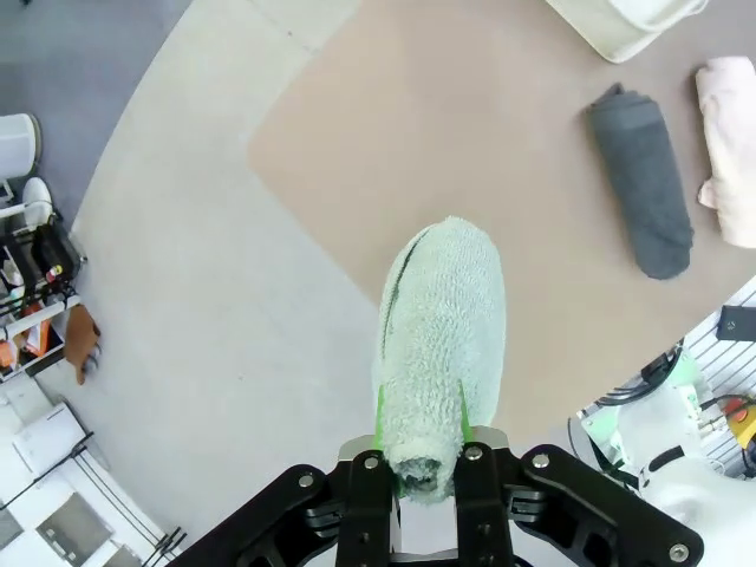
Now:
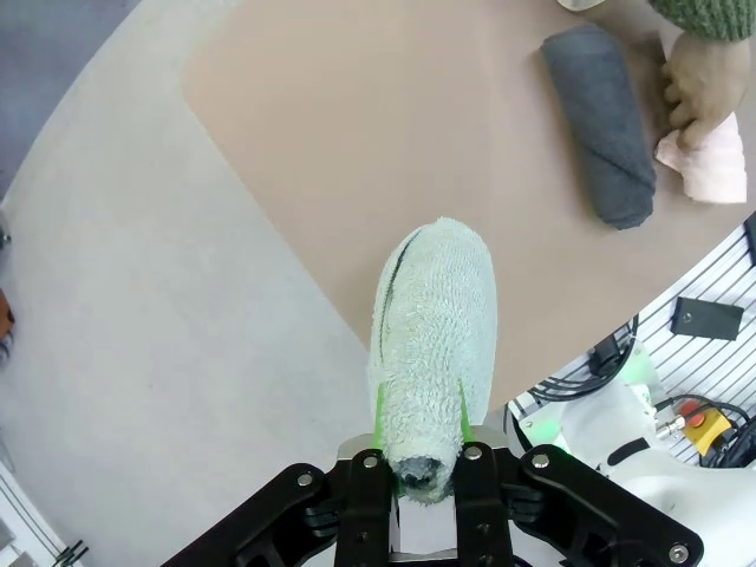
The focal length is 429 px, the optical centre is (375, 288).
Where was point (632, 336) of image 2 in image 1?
[679, 345]
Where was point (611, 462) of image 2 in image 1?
[651, 468]
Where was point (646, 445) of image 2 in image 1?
[682, 453]
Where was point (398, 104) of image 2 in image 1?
[458, 174]
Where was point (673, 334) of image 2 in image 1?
[718, 340]
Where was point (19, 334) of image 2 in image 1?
[105, 345]
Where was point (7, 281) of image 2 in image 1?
[89, 299]
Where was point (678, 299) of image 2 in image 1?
[723, 308]
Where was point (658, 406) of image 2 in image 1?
[703, 406]
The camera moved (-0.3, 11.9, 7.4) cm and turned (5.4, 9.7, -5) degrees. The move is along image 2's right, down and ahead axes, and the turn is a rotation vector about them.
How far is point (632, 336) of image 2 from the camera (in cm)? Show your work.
Match in image 1: (679, 345)
Lens distortion: too large to triangulate
Depth ~ 57.1 cm
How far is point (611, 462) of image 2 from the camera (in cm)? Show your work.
Match in image 1: (651, 468)
Lens distortion: too large to triangulate
Depth ~ 44.4 cm
